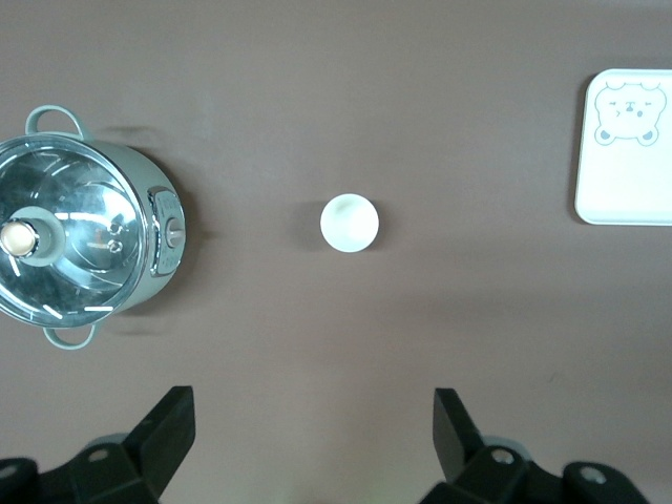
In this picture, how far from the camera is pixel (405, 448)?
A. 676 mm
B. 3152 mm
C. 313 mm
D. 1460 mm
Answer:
A.
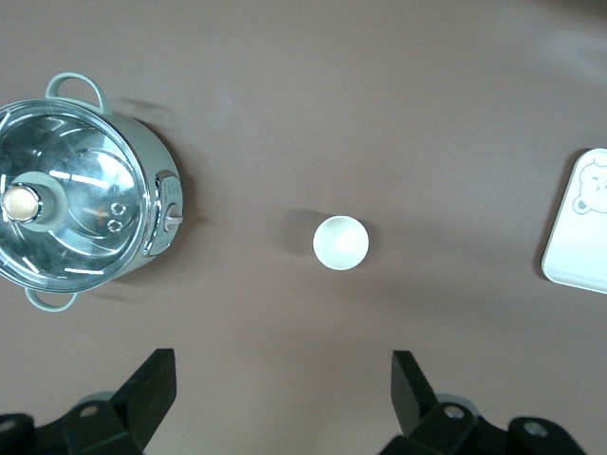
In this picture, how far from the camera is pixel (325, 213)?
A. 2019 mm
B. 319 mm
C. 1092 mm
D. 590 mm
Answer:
D.
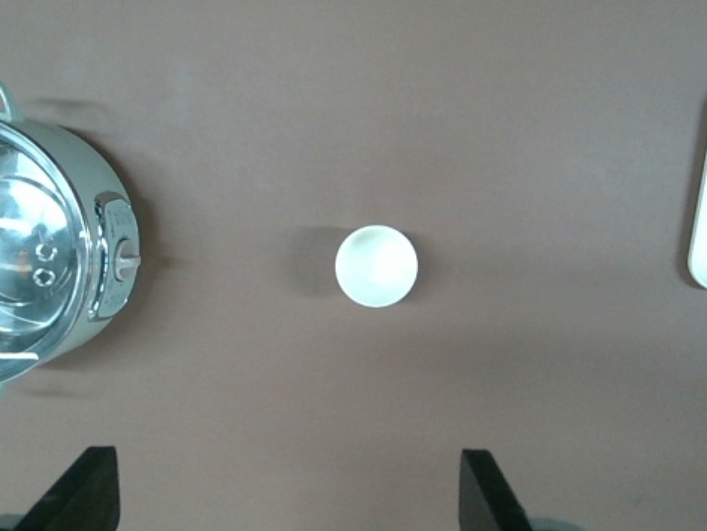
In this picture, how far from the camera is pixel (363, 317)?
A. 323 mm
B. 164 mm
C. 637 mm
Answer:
C.
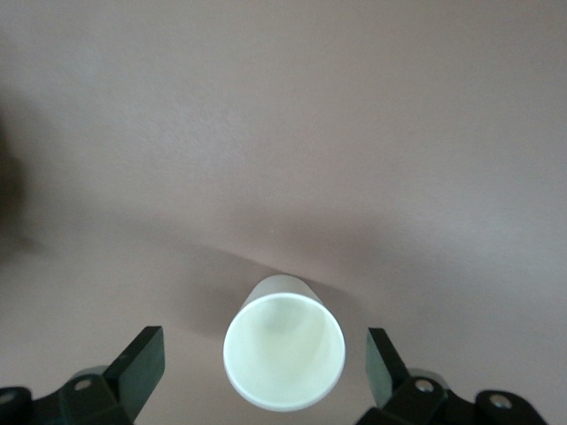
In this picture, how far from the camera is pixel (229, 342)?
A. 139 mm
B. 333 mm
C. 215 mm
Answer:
C.
